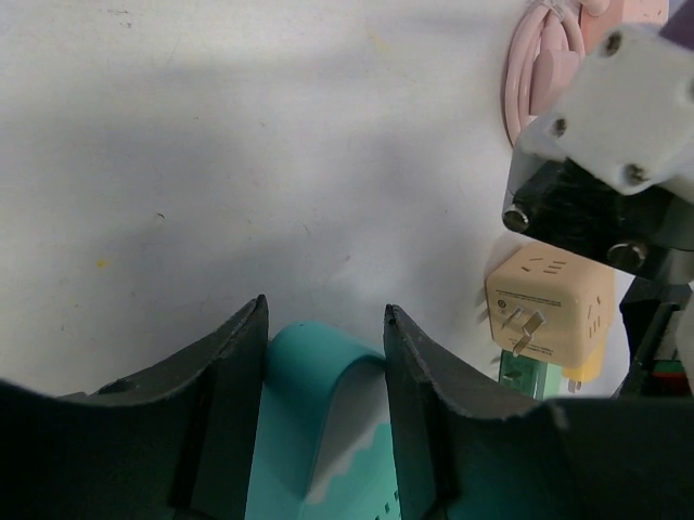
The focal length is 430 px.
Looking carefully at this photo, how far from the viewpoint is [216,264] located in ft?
0.488

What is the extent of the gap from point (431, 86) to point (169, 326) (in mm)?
164

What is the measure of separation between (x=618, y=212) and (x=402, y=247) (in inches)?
5.33

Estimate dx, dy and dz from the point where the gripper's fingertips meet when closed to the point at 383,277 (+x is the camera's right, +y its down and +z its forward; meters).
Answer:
(0.024, -0.010, 0.057)

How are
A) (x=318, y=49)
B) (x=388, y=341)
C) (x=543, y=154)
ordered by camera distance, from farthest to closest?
(x=318, y=49), (x=388, y=341), (x=543, y=154)

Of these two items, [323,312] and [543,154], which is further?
[323,312]

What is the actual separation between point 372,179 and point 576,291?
130 millimetres

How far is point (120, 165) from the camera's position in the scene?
4.91 inches

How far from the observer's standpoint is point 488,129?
9.79 inches

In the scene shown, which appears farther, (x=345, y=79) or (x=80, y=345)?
(x=345, y=79)

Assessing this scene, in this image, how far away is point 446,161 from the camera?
0.226 metres

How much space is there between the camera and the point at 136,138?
4.98 inches

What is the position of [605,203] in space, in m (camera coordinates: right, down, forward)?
(0.049, -0.011, 0.079)

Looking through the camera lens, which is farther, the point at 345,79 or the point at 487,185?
the point at 487,185

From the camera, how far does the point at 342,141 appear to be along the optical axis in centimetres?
17.8

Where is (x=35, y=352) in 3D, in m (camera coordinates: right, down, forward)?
(-0.086, 0.025, 0.117)

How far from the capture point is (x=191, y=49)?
0.437ft

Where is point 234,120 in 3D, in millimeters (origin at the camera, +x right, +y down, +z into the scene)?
(-38, -49, 146)

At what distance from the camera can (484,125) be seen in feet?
0.803

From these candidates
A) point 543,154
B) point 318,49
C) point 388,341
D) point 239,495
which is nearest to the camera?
point 543,154

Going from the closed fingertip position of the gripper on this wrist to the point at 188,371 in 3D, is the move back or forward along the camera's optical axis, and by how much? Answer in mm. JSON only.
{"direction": "back", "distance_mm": 64}

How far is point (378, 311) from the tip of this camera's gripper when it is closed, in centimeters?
6.2

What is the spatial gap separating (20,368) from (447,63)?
0.715 feet

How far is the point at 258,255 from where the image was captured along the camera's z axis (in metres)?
0.159

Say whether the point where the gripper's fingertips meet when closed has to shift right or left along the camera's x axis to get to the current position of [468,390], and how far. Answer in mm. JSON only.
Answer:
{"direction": "right", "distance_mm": 28}

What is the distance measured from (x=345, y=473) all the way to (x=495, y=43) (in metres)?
0.238

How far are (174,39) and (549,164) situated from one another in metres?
0.115
